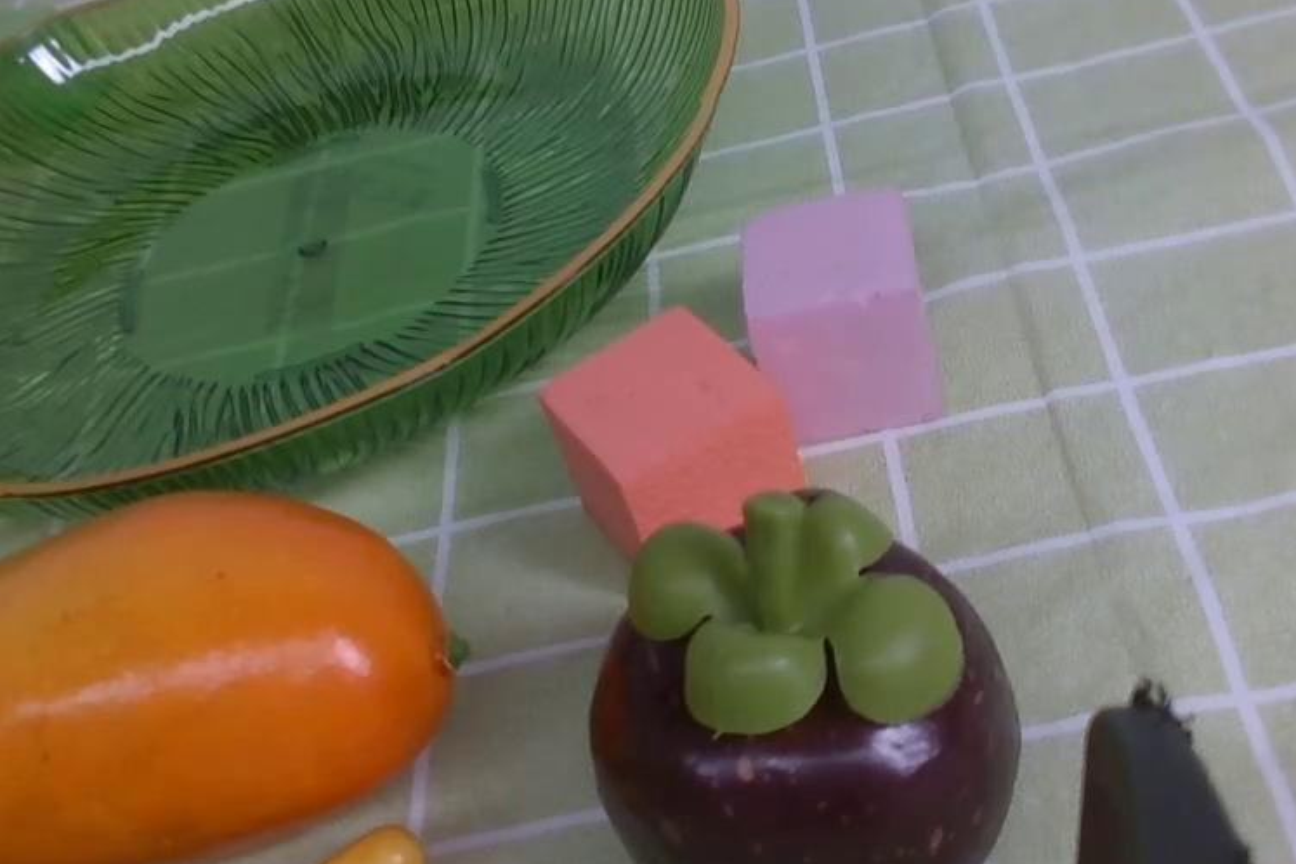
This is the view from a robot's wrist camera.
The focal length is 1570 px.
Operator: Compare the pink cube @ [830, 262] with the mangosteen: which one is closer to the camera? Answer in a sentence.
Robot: It looks like the mangosteen is nearer.
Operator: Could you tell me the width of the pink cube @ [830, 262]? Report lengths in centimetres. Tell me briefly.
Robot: About 3.4 cm, judging by the image.
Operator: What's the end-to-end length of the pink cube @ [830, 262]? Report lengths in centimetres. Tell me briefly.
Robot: About 4.9 cm.
